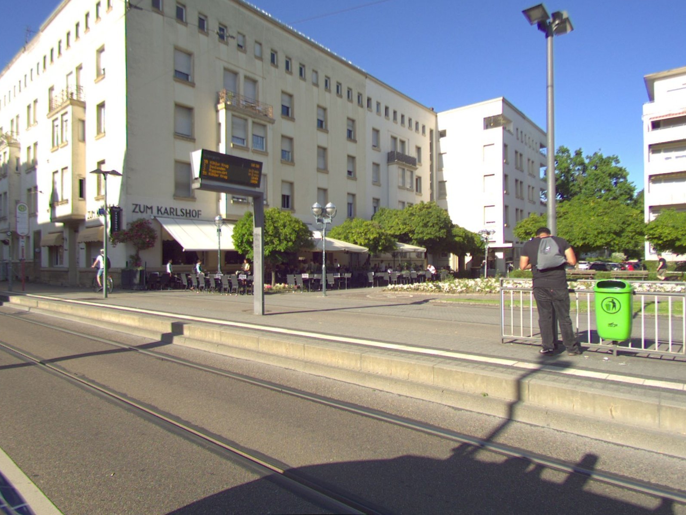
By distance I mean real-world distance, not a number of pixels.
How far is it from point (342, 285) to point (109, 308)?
55.9 ft

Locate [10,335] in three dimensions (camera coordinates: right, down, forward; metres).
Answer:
(-7.20, 1.64, 8.95)

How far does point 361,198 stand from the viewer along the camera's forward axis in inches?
1536

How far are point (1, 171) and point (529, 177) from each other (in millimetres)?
55542

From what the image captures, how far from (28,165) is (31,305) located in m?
26.1

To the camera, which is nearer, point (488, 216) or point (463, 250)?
point (463, 250)

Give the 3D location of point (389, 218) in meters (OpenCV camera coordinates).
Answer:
(3.86, -3.17, 35.78)

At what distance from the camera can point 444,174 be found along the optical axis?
165ft

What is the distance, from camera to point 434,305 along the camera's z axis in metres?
14.8

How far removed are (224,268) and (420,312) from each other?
18.1 metres

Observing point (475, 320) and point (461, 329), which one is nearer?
point (461, 329)

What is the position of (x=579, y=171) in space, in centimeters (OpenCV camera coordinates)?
(3817, -1354, 7111)

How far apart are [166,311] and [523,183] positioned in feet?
163

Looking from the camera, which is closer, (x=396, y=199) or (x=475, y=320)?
(x=475, y=320)

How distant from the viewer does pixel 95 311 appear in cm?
1057

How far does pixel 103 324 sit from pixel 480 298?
12724 millimetres

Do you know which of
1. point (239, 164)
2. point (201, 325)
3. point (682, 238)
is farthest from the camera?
point (682, 238)

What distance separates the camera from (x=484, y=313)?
11874mm

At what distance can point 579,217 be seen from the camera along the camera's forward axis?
101 ft

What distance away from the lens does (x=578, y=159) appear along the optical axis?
69.5m

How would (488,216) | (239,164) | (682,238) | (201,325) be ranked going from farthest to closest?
(488,216)
(682,238)
(239,164)
(201,325)

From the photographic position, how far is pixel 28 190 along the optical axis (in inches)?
1292

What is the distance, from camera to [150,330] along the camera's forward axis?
8668 millimetres
